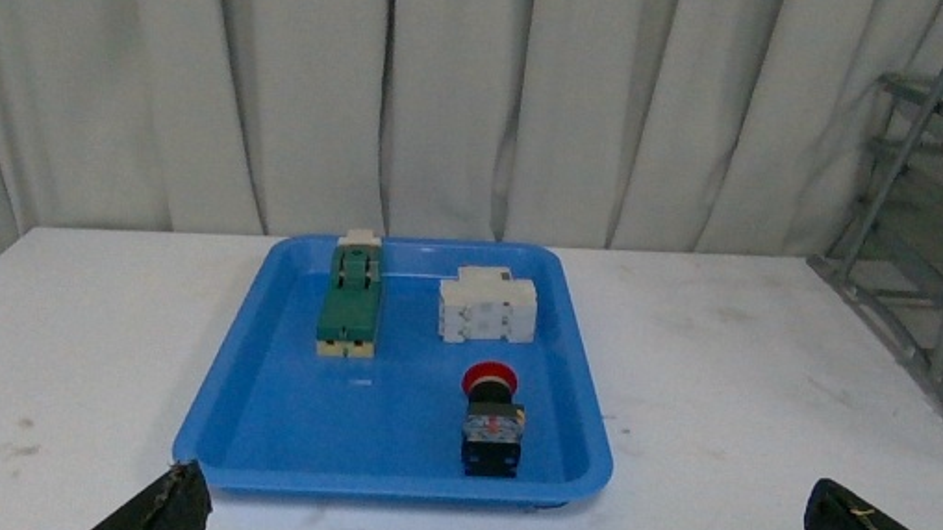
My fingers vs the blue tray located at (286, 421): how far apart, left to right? 10.6 centimeters left.
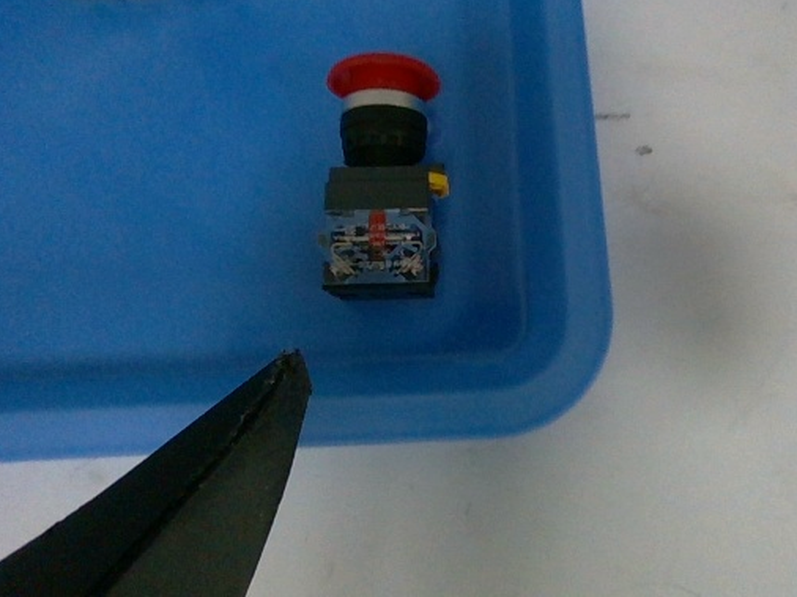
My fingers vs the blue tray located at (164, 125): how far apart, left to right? 13.3 centimeters left.
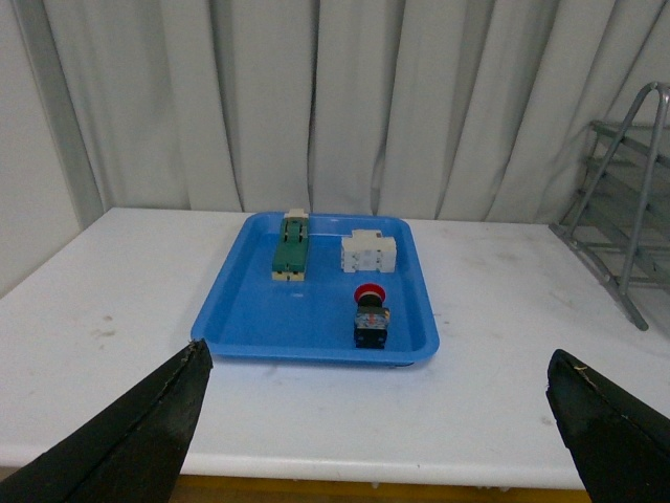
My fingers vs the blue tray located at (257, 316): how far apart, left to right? 10.4 centimeters left.
